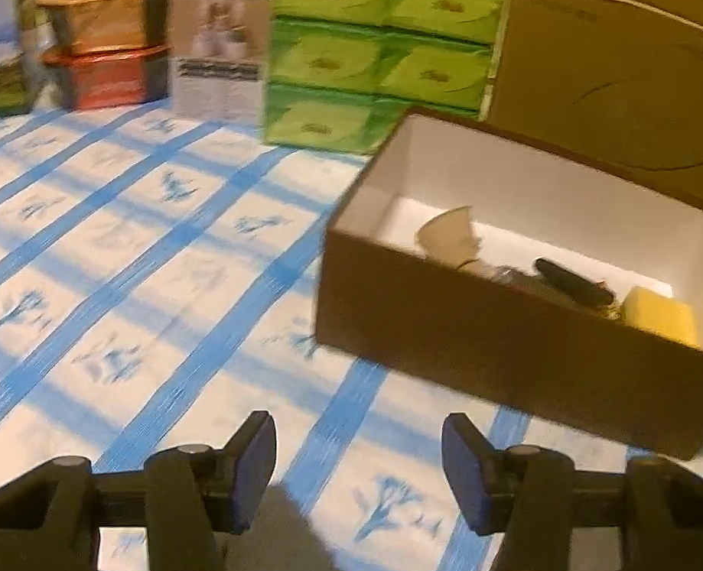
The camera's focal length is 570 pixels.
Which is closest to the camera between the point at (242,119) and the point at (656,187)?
the point at (656,187)
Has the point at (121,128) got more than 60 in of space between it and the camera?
no
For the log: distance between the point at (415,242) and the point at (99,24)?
about 20.3 in
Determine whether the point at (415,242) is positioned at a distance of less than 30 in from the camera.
yes
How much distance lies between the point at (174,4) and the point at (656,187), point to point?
about 23.5 in
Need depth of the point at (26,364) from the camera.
about 16.0 in
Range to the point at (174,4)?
about 24.6 in
